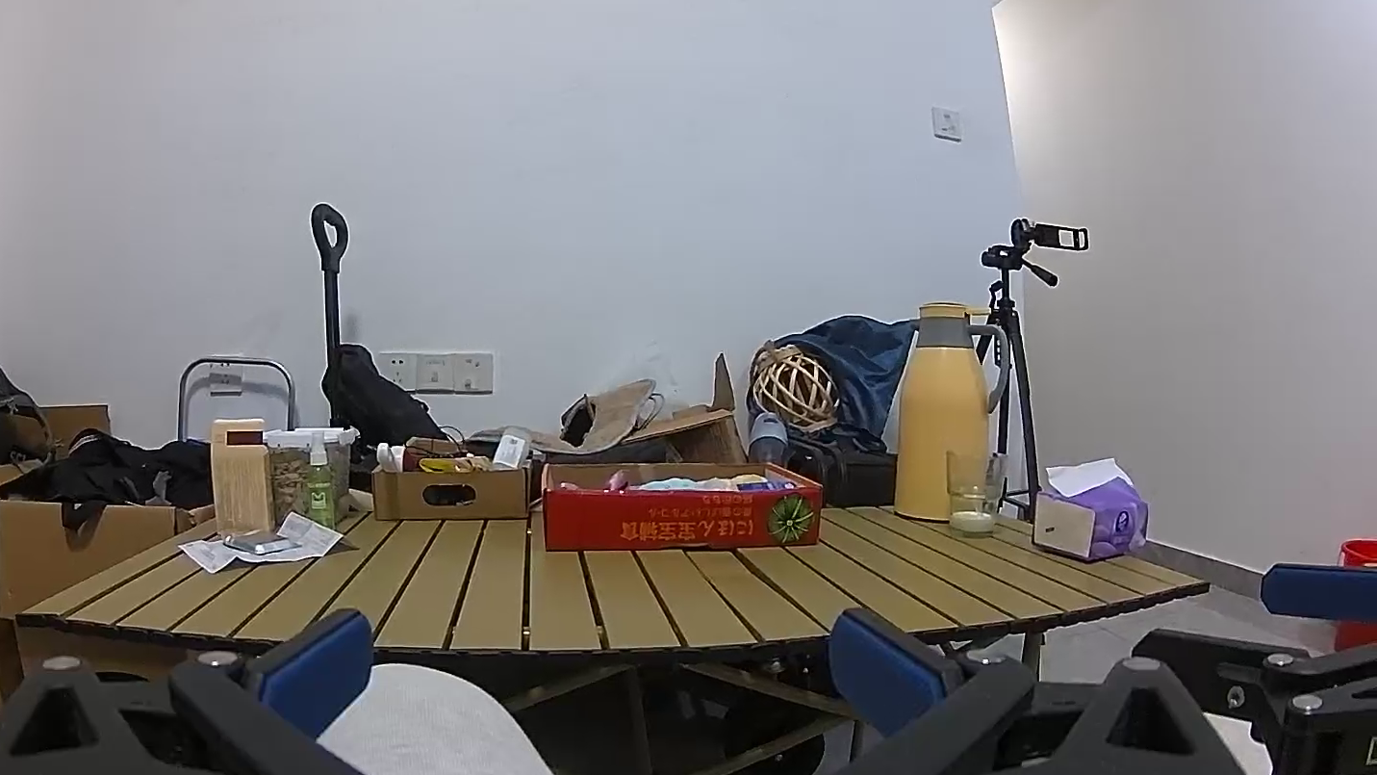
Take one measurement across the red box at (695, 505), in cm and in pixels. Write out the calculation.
Real size ≈ 32.1 cm
Edges: (544, 507), (822, 505)
Size in pixels = √((822 − 544)² + (507 − 505)²) = 278 px
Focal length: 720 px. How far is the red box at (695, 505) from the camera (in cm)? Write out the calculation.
Distance from the camera = focal length × real size / size in pixels = 720 × 32.1 / 278 = 83.1 cm
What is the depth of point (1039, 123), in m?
2.502
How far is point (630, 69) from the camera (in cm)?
152.5
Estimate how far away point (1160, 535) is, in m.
1.987
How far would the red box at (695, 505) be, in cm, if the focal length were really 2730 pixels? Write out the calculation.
Distance from the camera = focal length × real size / size in pixels = 2730 × 32.1 / 278 = 315.2 cm
